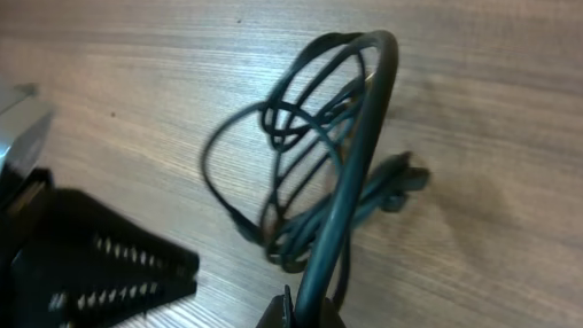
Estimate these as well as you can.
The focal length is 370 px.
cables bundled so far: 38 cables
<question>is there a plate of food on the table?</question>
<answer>no, there isn't.</answer>
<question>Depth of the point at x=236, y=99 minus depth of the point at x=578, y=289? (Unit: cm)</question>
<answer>Roughly 14.0 cm farther from the camera.</answer>
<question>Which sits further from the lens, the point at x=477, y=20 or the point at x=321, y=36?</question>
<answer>My answer is the point at x=321, y=36.</answer>
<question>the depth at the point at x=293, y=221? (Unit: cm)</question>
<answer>The depth is 33.6 cm.</answer>
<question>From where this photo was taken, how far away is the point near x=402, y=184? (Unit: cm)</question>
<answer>Roughly 29.0 cm.</answer>
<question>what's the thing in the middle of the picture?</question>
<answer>it's a dark, looped bundle of cable.</answer>
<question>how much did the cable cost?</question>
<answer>i can't tell what it cost from a photo.</answer>
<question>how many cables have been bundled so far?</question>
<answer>38 cables have been bundled so far.</answer>
